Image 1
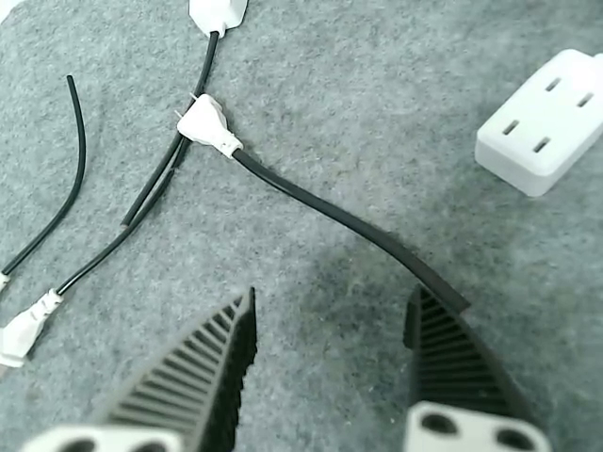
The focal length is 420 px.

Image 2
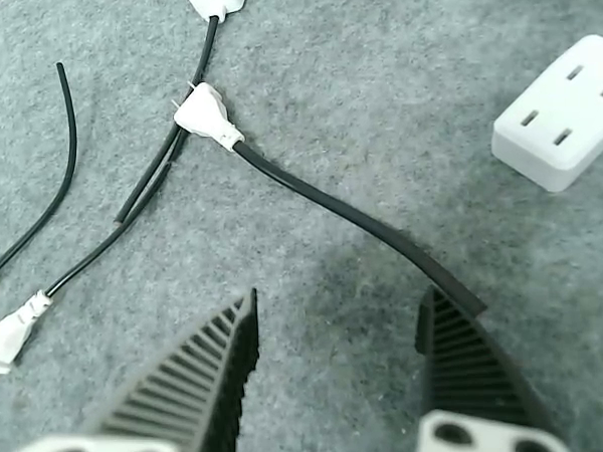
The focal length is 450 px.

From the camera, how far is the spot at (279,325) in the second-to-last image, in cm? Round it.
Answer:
16 cm
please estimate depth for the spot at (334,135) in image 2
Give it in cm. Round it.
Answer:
17 cm
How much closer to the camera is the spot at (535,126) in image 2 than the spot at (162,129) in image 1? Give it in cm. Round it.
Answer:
8 cm
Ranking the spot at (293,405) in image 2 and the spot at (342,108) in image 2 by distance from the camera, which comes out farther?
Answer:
the spot at (342,108) in image 2
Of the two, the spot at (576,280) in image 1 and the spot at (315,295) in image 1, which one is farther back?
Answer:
the spot at (315,295) in image 1
